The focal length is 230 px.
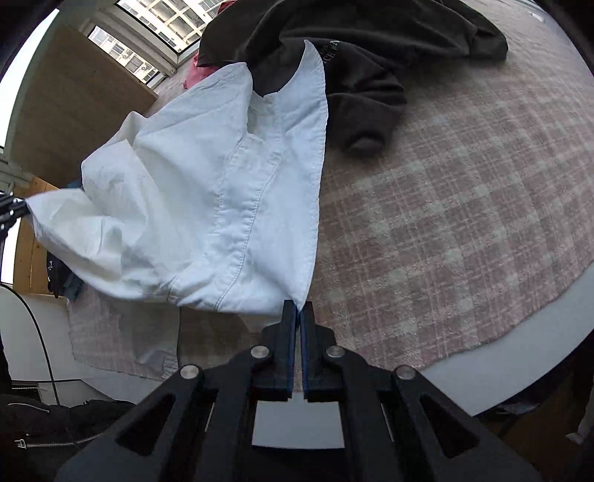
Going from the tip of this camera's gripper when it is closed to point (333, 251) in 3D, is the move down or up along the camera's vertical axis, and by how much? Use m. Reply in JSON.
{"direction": "up", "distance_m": 0.034}

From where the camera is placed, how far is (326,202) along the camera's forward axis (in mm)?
174

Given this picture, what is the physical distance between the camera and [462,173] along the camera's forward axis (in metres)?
0.14

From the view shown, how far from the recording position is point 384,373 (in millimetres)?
63

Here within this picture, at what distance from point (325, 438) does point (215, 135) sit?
27.2 centimetres

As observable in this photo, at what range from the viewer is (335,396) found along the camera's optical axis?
61 millimetres

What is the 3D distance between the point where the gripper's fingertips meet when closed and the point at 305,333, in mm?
41

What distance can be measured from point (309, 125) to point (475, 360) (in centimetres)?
20.9

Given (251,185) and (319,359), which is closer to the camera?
(319,359)

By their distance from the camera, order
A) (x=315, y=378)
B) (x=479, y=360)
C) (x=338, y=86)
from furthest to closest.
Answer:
(x=338, y=86)
(x=479, y=360)
(x=315, y=378)

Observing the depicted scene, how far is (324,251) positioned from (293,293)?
61 millimetres

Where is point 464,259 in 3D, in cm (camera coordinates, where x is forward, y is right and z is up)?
(12.7, 11.5, -0.8)

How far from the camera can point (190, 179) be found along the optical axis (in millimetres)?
163

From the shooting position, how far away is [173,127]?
7.06 inches

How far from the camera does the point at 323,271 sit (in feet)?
0.54

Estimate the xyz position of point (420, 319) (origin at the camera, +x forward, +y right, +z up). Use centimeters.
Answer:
(13.3, 8.2, -4.8)

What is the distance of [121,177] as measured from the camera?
14.5cm

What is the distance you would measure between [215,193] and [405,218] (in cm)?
14.0

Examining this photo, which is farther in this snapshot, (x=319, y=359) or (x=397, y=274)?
(x=397, y=274)

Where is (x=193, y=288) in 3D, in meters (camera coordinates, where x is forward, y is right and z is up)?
(0.134, -0.068, -0.026)

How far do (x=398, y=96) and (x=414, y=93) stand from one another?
0.127 feet

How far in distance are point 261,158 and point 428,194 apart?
12.8cm

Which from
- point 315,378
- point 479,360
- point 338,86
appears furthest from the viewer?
point 338,86

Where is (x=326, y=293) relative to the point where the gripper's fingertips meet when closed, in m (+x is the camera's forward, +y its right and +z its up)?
(0.032, 0.019, 0.004)

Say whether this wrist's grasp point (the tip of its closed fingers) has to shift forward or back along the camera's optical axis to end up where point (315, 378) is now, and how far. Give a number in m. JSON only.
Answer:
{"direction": "back", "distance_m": 0.064}

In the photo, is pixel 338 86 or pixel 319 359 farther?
pixel 338 86

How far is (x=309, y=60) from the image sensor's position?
151 mm
